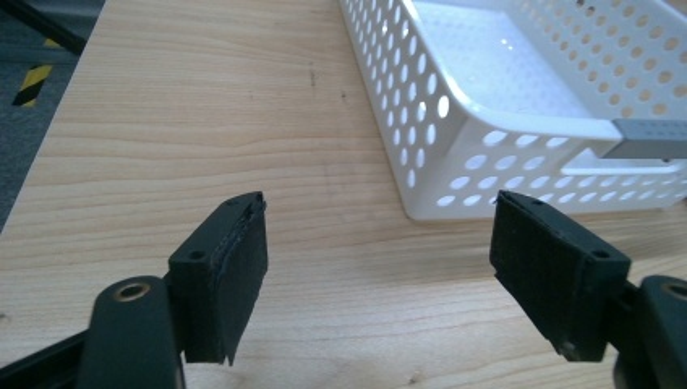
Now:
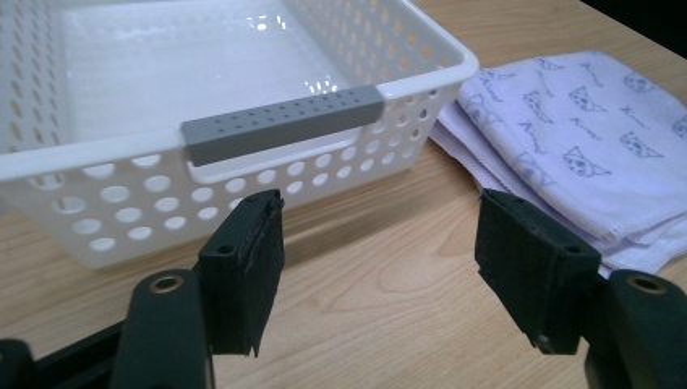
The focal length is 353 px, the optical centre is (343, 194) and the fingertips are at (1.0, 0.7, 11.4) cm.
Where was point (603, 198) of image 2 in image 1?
out of view
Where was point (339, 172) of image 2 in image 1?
[624, 194]
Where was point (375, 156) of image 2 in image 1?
[660, 188]
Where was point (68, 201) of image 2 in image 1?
[476, 159]
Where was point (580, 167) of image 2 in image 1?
out of view
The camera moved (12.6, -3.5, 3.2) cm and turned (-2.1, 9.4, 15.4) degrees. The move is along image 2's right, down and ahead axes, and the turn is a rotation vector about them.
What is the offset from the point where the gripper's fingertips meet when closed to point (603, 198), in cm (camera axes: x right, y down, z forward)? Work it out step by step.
In image 1: out of view, so can't triangulate
Depth ≈ 20.8 cm
Right of the camera ≈ 15.5 cm
Down from the camera ≈ 0.2 cm
From the fingertips = (right, down, depth) - fingertips = (15.5, 0.2, 20.8) - (1.0, 0.7, 11.4) = (14.5, -0.5, 9.4) cm
Would closing now pinch that exact spot? no
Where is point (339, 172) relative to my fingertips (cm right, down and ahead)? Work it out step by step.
In image 1: (624, 194)
Lens distortion: small
Without the rotation = (624, 194) rotated by (2.1, -9.4, -15.4) degrees = (531, 122)
Shift in x = 531 - 339 = 192 px
Pixels from centre = 531 - 343 = 188 px
Depth = (focal length × move right - pixels from centre × move ahead) / shift = (353 × 12.6 - 188 × 3.2) / 192 = (4447.8 - 601.6) / 192 = 3846.2 / 192 = 20.0 cm
Right of the camera = (x - centre x) × depth / focal length = (339 - 343) × 20.0 / 353 = -0.2 cm
Down from the camera = (y - centre y) × depth / focal length = (172 - 194) × 20.0 / 353 = -1.2 cm
From the fingertips = (right, down, depth) - fingertips = (-0.2, -1.2, 20.0) - (1.0, 0.7, 11.4) = (-1.2, -1.9, 8.6) cm
Would closing now pinch that exact spot? no
